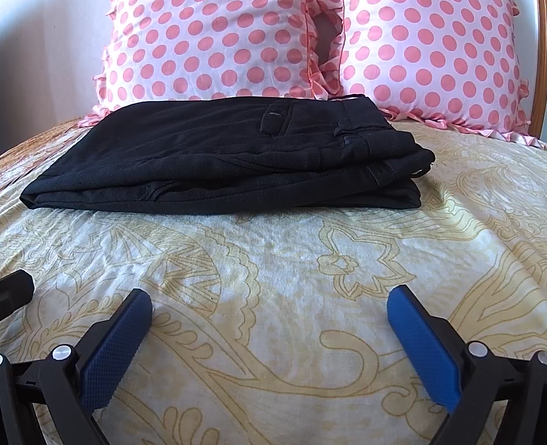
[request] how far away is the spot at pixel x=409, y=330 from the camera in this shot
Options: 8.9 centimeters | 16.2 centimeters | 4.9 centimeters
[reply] 8.9 centimeters
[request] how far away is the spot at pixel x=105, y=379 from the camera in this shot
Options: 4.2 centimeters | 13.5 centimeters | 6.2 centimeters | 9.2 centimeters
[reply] 6.2 centimeters
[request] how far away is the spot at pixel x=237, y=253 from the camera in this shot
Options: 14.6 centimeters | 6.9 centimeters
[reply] 14.6 centimeters
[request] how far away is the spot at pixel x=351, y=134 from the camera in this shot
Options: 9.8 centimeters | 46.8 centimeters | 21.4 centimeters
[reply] 21.4 centimeters
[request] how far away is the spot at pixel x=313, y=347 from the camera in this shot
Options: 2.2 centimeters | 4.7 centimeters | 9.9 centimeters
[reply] 9.9 centimeters
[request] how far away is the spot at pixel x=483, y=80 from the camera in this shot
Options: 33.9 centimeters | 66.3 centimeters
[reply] 33.9 centimeters
